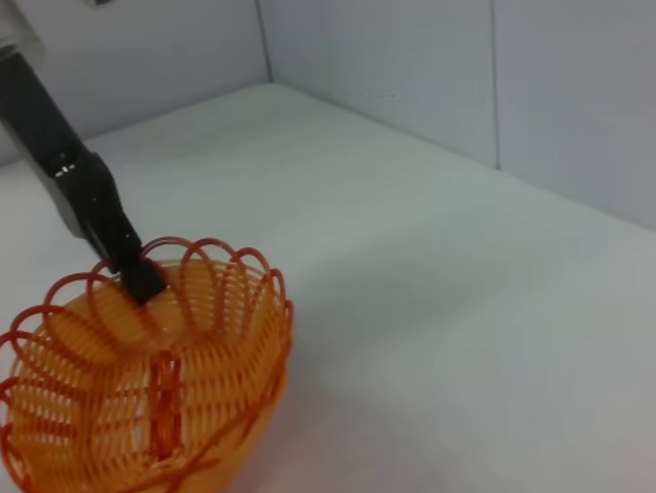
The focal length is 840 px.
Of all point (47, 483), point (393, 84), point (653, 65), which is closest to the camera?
point (47, 483)

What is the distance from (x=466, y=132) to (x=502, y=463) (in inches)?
13.78

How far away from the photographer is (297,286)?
555mm

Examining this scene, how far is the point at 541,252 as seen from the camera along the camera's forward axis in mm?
546

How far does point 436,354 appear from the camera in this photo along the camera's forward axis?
46.7 cm

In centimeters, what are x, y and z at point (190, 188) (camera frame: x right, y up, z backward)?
(-11.9, 5.1, -72.6)

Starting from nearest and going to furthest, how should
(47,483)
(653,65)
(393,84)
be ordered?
(47,483) < (653,65) < (393,84)

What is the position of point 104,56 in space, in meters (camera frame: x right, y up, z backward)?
(-0.229, 0.195, -0.862)

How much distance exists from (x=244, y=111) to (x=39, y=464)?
21.71 inches

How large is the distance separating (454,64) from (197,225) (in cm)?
23.9

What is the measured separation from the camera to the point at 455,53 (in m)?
0.653

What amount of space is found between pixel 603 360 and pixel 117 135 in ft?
1.953

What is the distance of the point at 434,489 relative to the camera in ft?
1.253

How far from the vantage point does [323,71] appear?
33.51 inches

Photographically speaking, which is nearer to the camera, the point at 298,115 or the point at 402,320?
the point at 402,320

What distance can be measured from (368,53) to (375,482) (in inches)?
18.56

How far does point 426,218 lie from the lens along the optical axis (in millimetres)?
609

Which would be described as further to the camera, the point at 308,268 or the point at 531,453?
the point at 308,268

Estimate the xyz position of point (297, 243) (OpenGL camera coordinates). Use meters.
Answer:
(-0.022, 0.002, -0.608)

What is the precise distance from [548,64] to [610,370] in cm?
23.1

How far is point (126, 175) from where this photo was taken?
77.5 cm

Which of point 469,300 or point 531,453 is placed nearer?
point 531,453

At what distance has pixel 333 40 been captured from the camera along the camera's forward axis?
0.811 meters
